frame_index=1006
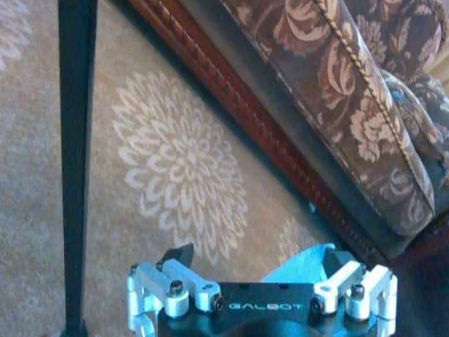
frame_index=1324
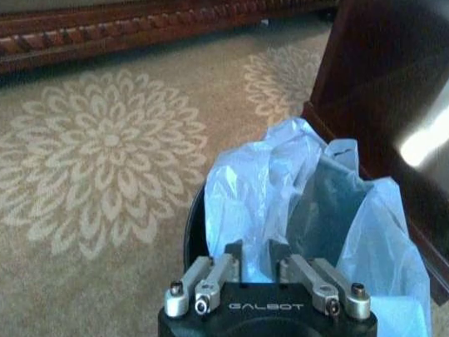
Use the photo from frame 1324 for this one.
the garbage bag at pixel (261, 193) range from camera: 25.1 centimeters
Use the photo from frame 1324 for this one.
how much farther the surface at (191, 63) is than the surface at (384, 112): 30.6 centimeters
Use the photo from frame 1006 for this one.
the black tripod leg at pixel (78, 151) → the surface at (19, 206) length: 28.9 centimeters
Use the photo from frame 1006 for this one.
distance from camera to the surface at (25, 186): 43.0 centimeters
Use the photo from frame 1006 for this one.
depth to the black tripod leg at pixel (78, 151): 20.3 centimeters
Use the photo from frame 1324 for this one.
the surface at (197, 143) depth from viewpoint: 67.4 centimeters
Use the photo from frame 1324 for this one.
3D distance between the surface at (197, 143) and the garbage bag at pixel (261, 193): 44.0 centimeters
